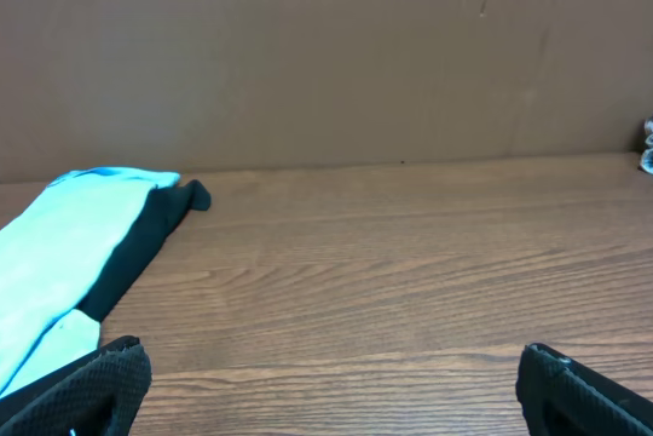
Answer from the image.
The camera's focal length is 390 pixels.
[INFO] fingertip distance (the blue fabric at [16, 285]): 38.4 cm
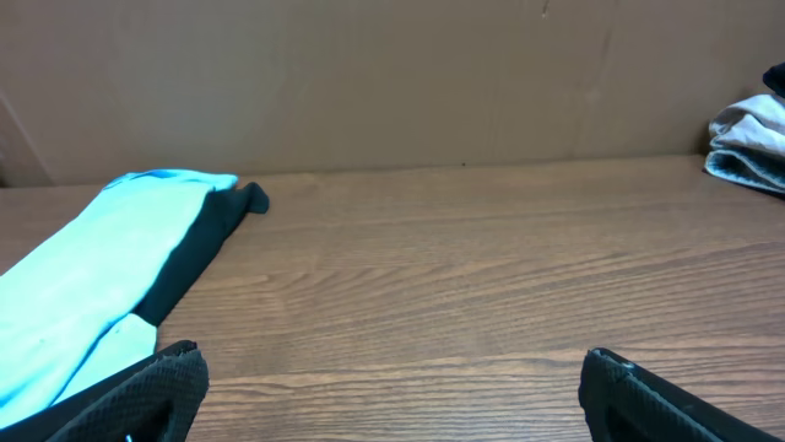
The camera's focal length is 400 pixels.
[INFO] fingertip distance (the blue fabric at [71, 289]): 38.3 cm
